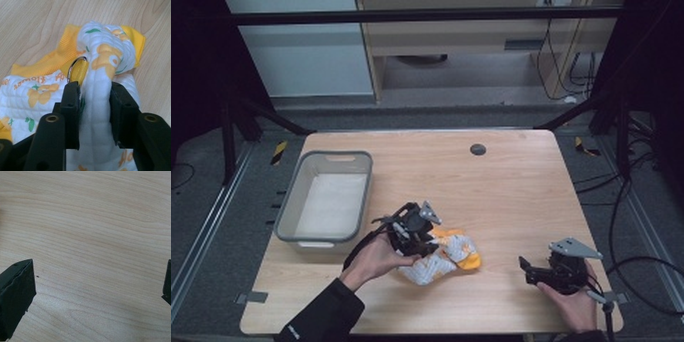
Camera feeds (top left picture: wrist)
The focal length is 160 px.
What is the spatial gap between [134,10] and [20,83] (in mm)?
184

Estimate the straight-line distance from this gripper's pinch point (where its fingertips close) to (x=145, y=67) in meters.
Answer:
0.121

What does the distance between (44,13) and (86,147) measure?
0.193 meters

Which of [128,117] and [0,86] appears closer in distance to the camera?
[128,117]

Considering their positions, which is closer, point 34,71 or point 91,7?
point 34,71

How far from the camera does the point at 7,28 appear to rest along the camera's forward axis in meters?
0.206

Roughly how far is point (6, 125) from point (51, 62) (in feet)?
0.288

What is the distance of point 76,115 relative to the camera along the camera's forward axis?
7.8cm

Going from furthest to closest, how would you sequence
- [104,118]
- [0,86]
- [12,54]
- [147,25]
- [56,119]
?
1. [147,25]
2. [12,54]
3. [0,86]
4. [104,118]
5. [56,119]

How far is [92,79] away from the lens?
99 millimetres

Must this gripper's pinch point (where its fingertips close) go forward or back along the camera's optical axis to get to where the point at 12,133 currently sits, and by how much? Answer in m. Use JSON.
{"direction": "forward", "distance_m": 0.048}

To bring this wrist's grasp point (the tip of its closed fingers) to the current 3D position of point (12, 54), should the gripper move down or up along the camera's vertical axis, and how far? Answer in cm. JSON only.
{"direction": "up", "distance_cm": 4.8}

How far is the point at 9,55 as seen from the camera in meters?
0.198

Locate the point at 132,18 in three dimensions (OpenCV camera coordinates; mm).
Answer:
(65, -93, 219)

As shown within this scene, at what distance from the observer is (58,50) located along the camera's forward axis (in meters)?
0.186

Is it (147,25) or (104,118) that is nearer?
(104,118)

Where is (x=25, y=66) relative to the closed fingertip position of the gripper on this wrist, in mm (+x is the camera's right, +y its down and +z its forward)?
(-80, -32, 80)

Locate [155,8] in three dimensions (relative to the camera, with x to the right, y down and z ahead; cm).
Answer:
(10.0, -11.0, 22.5)

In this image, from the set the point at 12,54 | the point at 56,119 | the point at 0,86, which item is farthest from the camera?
the point at 12,54

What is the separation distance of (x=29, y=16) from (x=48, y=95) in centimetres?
13.3

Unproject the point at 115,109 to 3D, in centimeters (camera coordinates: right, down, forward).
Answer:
(1.6, 1.3, 8.6)

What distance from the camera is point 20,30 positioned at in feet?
0.676

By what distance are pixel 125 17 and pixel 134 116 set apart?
0.182 metres

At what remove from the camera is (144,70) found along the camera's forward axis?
204 mm

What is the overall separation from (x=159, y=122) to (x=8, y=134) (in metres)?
0.159

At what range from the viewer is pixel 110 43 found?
0.121m

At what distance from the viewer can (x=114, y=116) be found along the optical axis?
0.088 meters
